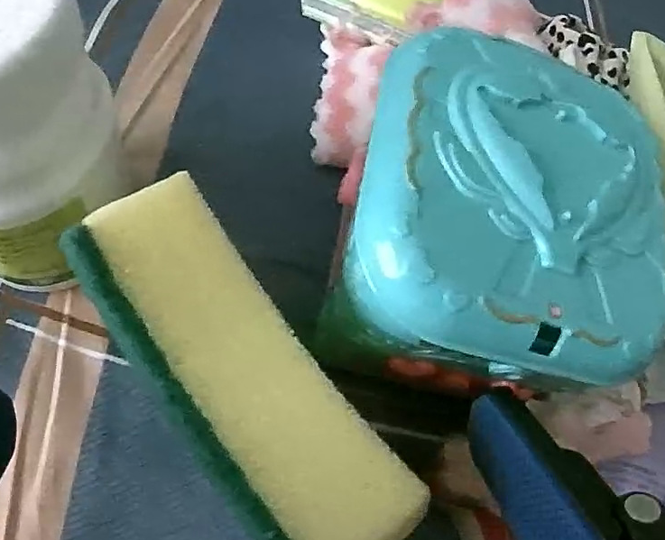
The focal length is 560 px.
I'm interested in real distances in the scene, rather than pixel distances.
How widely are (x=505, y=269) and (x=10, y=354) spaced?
14.6cm

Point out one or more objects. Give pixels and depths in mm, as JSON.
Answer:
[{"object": "pink-and-white zigzag cloth", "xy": [355, 94], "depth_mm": 190}]

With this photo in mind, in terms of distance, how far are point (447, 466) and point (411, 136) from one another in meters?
0.098

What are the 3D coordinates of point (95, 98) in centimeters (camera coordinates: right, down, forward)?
(-5.6, -4.1, 11.9)

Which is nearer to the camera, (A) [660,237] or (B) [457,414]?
(A) [660,237]

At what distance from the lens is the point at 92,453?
149 mm

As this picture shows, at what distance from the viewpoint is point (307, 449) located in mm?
96

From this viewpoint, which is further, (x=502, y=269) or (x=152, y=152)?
(x=152, y=152)

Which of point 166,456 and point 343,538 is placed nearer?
point 343,538

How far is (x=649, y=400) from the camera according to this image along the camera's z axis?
0.155 meters

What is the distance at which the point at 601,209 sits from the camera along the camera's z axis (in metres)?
0.112

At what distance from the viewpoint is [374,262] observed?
0.106 metres

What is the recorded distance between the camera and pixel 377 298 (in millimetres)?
107

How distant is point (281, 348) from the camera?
4.11 inches

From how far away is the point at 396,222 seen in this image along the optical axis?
104 mm

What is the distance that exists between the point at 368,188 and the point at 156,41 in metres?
0.143

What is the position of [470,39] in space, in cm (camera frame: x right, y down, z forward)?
(3.5, -5.5, 12.4)
